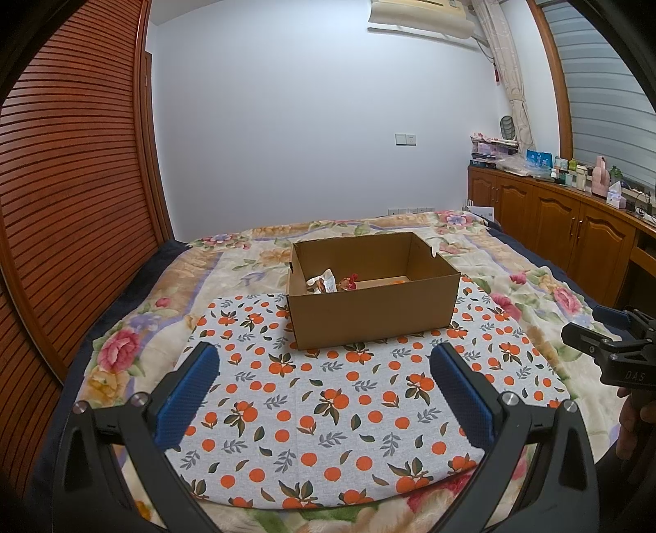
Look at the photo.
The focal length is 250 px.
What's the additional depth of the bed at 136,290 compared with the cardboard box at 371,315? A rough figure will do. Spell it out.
eighteen centimetres
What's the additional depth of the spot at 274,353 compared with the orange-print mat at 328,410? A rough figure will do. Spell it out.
twelve centimetres
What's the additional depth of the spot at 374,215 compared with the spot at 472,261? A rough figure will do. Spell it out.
one hundred twenty-three centimetres
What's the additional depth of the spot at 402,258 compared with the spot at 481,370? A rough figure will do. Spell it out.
twenty-nine centimetres
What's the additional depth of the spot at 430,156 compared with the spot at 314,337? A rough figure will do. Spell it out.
one hundred thirty-three centimetres
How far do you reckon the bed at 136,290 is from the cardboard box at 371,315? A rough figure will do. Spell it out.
sixty-eight centimetres
